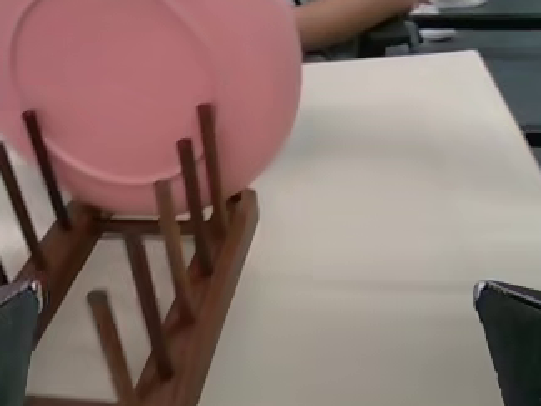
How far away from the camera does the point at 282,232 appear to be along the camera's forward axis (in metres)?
0.398

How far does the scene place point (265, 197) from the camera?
433 millimetres

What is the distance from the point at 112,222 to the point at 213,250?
0.085m

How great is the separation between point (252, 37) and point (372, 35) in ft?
2.326

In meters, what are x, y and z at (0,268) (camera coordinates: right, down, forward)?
(-0.123, 0.030, 0.289)

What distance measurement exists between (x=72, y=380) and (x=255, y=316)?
9.7 centimetres

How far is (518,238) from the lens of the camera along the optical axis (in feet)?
1.231

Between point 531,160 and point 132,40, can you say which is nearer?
point 132,40

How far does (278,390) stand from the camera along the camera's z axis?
0.953 feet

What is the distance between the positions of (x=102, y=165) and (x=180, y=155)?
5.8 cm

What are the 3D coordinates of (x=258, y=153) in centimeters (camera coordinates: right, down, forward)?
(-0.7, -2.7, 37.6)

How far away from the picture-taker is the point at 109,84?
0.360m

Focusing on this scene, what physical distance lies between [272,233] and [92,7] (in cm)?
16.1

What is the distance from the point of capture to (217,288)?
0.338m

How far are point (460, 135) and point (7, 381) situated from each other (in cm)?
43.8

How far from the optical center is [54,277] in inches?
13.86

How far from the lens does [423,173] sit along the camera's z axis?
0.442 metres

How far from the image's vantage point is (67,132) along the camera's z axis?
1.254ft

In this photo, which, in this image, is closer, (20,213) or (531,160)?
(20,213)

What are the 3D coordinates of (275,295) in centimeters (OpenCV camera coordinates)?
(0.2, 4.9, 34.7)
